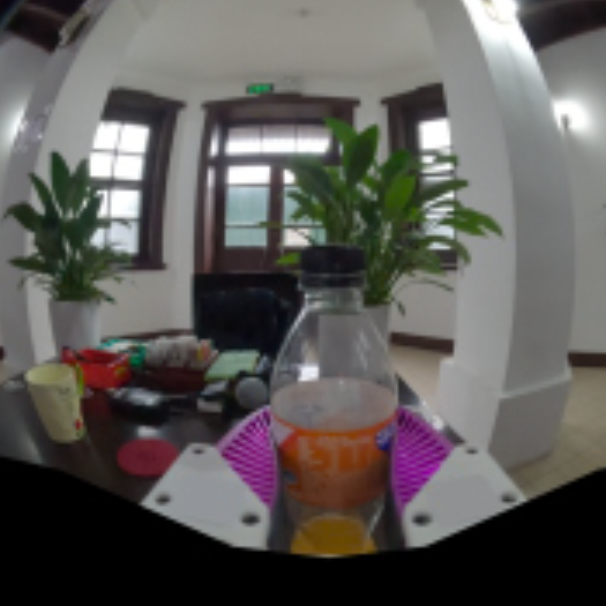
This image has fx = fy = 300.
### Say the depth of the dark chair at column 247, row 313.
1.05m

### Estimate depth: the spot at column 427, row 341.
3.26m

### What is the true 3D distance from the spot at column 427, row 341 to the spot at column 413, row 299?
0.52m

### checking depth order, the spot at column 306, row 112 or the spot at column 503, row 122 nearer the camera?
The spot at column 503, row 122

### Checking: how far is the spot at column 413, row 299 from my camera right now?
3.37m

